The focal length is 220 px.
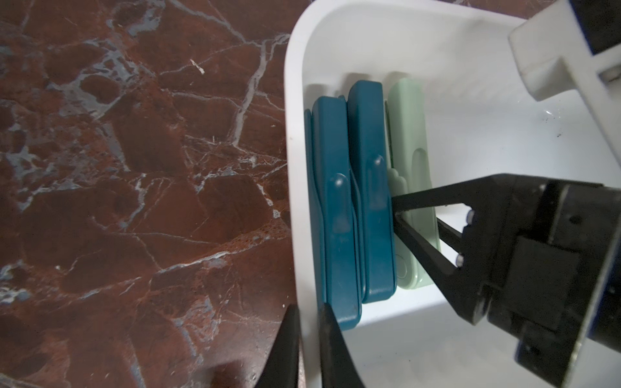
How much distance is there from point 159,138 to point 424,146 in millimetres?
180

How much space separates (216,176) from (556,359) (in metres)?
0.178

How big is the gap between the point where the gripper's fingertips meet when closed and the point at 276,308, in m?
0.069

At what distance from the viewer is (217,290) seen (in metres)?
0.145

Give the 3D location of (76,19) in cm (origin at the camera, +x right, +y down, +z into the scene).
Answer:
(-14.5, -10.1, 13.5)

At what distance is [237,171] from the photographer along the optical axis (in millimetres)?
155

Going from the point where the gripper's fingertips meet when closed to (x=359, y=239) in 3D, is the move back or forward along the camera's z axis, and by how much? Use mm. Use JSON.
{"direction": "forward", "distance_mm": 44}

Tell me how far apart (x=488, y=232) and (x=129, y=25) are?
0.234 meters

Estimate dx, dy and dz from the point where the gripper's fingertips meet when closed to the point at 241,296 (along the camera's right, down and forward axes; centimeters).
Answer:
(-4.6, 1.6, 5.3)

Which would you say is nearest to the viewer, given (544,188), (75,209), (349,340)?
(544,188)

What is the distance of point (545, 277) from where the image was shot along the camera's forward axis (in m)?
0.075

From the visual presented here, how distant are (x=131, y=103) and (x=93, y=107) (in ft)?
0.066

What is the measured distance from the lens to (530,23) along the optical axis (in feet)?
0.325

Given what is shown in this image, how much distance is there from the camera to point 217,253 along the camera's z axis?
147 mm

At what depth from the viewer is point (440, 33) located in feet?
0.440

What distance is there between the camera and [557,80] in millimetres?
94

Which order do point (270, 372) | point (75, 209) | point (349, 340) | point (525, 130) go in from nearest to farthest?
point (270, 372)
point (75, 209)
point (349, 340)
point (525, 130)

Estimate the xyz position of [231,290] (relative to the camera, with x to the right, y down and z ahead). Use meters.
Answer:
(-0.052, 0.062, 0.147)

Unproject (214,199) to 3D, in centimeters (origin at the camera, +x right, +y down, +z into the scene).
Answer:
(-6.4, 0.5, 14.9)

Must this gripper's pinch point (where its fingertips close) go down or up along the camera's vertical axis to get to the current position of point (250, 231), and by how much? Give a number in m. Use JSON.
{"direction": "up", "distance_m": 0.024}

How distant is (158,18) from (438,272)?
0.233 meters

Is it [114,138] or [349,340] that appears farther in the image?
[349,340]

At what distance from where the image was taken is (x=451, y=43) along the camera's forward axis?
142 millimetres

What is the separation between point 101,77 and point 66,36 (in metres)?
0.029

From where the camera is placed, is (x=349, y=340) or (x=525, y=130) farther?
(x=525, y=130)

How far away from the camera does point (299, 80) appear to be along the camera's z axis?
0.312 feet

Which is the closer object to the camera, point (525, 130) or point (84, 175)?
point (84, 175)
